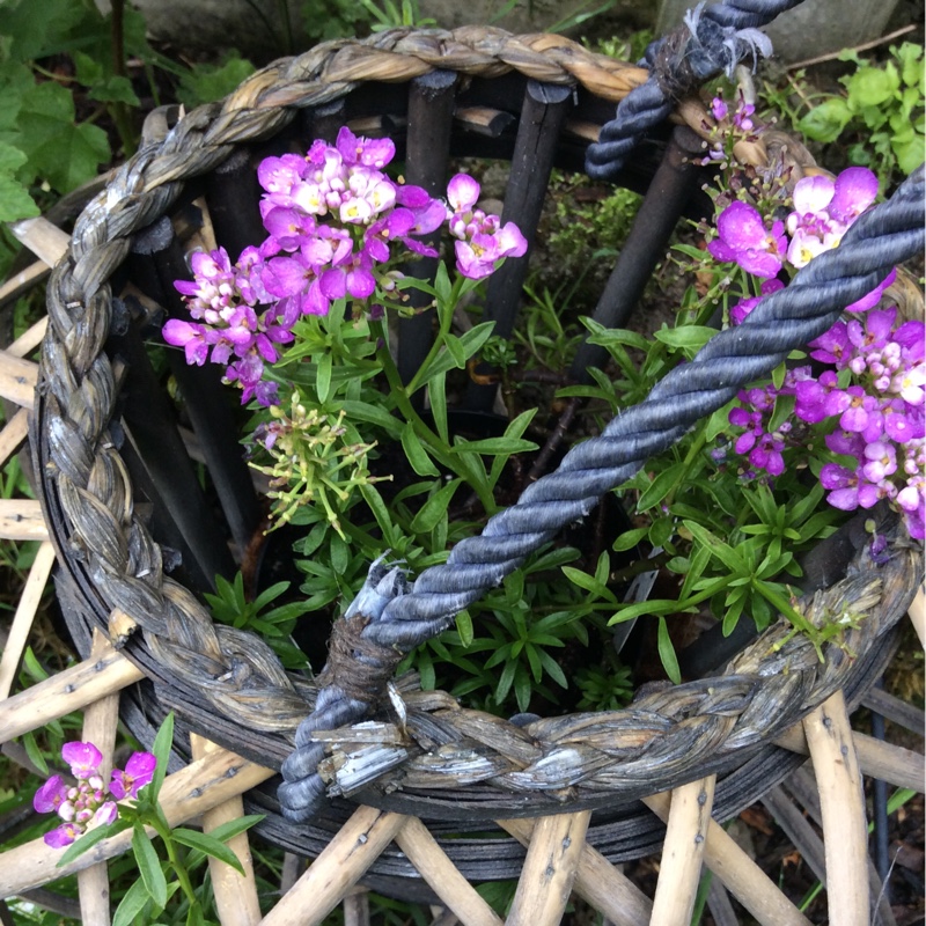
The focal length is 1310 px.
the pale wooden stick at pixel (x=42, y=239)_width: 1.4 centimetres
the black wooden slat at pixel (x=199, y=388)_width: 1.6 centimetres
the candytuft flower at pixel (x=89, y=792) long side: 4.1 centimetres
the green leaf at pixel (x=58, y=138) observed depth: 59.5 centimetres
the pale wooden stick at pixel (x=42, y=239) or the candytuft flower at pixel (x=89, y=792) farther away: the pale wooden stick
